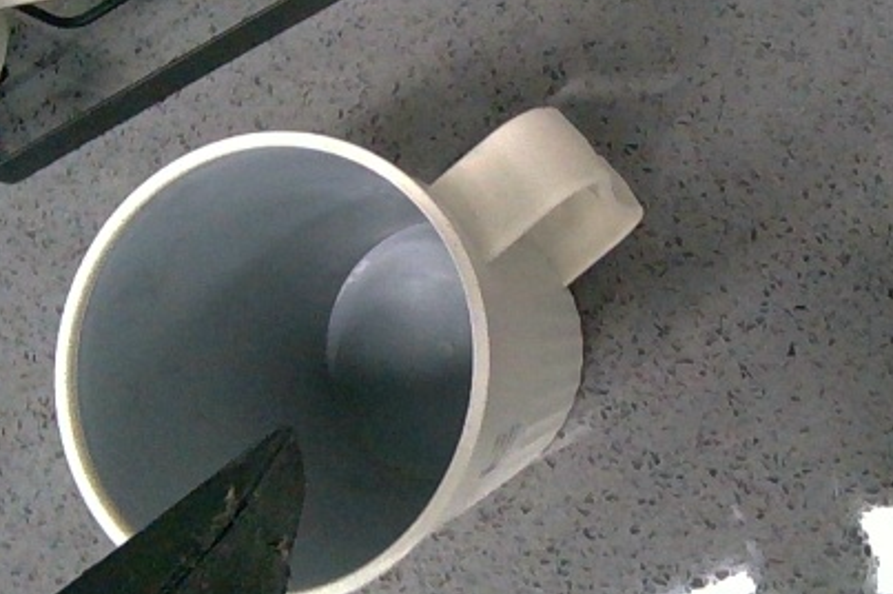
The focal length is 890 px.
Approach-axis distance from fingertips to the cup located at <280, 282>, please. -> 10.6 centimetres
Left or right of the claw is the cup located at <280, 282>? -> left
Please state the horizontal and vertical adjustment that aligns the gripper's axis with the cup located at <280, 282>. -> left 8.1 centimetres / down 4.4 centimetres
